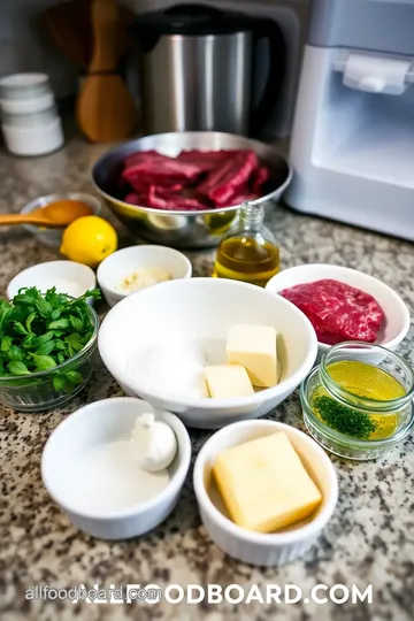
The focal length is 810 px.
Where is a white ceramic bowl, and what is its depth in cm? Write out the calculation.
Location: (207, 336)
Edge pixels: (99, 334), (315, 350)
Apparent span = √((315 - 99)² + (350 - 334)²) = 217 px
Real span ≈ 19.8 cm
Depth = focal length × real span / apparent span = 810 × 19.8 / 217 = 73.9 cm
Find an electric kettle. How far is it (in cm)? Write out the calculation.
Location: (206, 69)
Edge pixels: (138, 60), (281, 81)
Apparent span = √((281 - 138)² + (81 - 60)²) = 145 px
Real span ≈ 18.2 cm
Depth = focal length × real span / apparent span = 810 × 18.2 / 145 = 101.7 cm
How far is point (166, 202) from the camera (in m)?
0.879
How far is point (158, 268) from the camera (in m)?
0.853
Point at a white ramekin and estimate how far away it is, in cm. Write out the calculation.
Location: (102, 431)
Edge pixels: (70, 415), (158, 524)
Apparent span = √((158 - 70)² + (524 - 415)²) = 140 px
Real span ≈ 11.0 cm
Depth = focal length × real span / apparent span = 810 × 11.0 / 140 = 63.6 cm
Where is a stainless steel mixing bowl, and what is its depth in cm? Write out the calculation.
Location: (184, 221)
Edge pixels: (104, 198), (290, 175)
Apparent span = √((290 - 104)² + (198 - 175)²) = 187 px
Real span ≈ 20.4 cm
Depth = focal length × real span / apparent span = 810 × 20.4 / 187 = 88.4 cm
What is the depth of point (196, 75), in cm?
100.7
